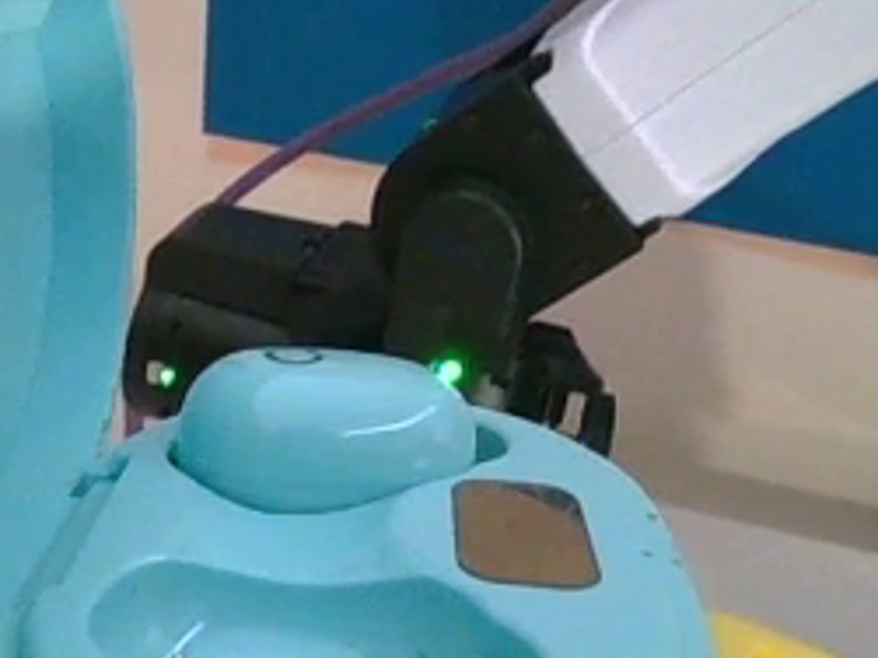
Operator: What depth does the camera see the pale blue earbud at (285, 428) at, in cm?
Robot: About 8.8 cm
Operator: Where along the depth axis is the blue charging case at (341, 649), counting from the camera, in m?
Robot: About 0.077 m
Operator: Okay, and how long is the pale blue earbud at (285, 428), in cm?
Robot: About 1.9 cm
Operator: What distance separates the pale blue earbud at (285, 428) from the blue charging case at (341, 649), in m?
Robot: About 0.016 m
